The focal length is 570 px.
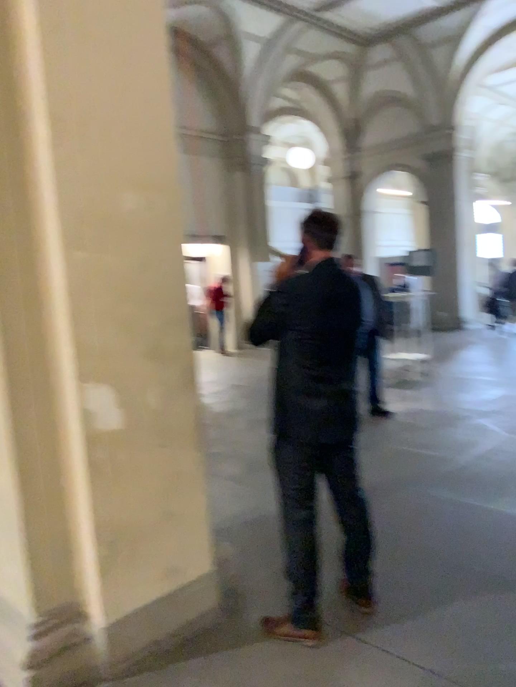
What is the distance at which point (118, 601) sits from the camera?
89.4 inches

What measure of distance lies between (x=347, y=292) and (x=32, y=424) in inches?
52.4

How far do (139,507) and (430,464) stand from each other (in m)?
2.75

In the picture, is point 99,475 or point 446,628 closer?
point 99,475

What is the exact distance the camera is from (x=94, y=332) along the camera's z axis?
218cm

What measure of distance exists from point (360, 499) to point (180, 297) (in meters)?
1.19

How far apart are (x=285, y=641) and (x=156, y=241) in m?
1.74

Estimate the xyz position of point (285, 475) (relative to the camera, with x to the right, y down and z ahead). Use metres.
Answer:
(0.11, 0.54, 2.33)

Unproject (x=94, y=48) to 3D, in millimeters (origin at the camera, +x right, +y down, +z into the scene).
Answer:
(-619, -1101, 2148)

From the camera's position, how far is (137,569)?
2326mm

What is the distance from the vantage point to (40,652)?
84.8 inches

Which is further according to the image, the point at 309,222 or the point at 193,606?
the point at 193,606

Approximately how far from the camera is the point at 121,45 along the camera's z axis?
2.23 m

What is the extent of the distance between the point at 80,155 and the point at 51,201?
22 cm

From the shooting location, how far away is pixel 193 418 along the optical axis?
254 cm

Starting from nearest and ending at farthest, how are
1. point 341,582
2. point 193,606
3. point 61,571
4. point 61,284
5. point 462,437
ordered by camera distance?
1. point 61,284
2. point 61,571
3. point 193,606
4. point 341,582
5. point 462,437

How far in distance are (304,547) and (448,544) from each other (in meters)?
1.18

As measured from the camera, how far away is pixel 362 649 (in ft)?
7.50

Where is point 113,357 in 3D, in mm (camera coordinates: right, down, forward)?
(-571, 60, 2238)

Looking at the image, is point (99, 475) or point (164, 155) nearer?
point (99, 475)

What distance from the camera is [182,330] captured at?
2459 mm

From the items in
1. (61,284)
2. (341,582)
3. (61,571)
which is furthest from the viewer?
(341,582)

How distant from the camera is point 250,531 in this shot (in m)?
3.45
